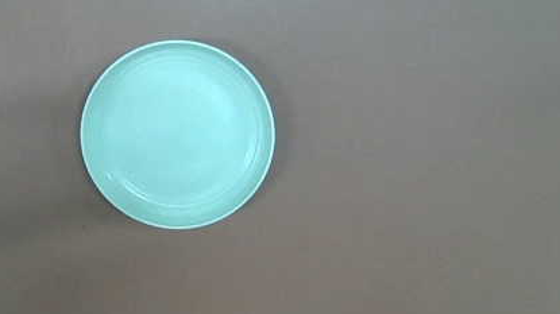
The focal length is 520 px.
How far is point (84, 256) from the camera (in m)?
0.586
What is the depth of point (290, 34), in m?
0.530
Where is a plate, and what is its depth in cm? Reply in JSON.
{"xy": [177, 126], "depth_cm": 54.1}
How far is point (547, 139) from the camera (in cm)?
57.8
